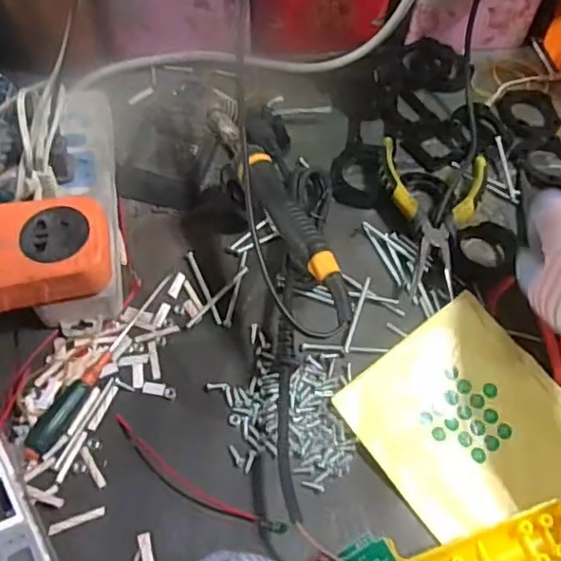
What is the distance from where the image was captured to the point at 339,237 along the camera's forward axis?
0.47m

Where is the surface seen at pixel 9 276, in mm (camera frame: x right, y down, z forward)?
(-162, -3, 357)

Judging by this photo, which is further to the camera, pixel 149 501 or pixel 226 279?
pixel 226 279

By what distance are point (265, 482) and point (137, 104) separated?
1.102ft

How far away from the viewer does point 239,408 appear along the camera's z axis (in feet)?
1.28

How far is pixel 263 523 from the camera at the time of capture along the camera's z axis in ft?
1.18

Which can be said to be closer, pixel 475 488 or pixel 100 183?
pixel 475 488

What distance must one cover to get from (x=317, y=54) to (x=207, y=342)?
1.003ft

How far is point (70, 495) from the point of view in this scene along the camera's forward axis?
1.184 ft

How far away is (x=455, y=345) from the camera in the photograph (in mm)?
406

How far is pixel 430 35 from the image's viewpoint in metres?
0.56

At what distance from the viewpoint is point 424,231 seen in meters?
0.44

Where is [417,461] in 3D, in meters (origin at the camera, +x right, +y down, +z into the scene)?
(0.085, 0.112, 0.375)

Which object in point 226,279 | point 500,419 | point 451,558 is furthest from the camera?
point 226,279

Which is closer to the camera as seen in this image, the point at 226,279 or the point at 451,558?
the point at 451,558

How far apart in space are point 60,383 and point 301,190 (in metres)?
0.22

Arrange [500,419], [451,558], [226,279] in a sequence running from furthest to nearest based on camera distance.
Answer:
[226,279] → [500,419] → [451,558]

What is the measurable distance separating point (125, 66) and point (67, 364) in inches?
10.66

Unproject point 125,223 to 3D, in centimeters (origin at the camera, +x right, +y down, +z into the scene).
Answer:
(-12.0, -4.5, 45.7)

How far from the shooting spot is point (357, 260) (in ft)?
1.50

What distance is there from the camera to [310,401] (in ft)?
1.29

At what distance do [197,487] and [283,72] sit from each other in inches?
14.15

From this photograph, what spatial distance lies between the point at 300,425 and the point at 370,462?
0.05 m
